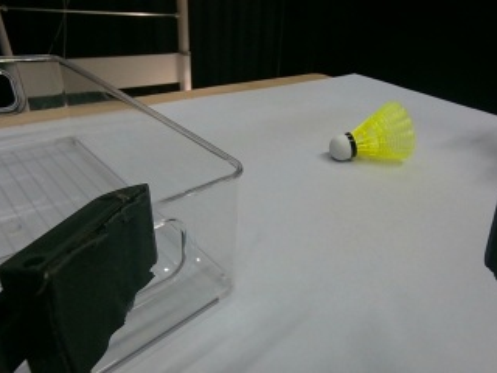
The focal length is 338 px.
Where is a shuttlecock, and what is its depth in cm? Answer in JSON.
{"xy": [375, 135], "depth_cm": 34.6}
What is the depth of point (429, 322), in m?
0.192
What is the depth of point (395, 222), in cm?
27.1
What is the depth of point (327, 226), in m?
0.256
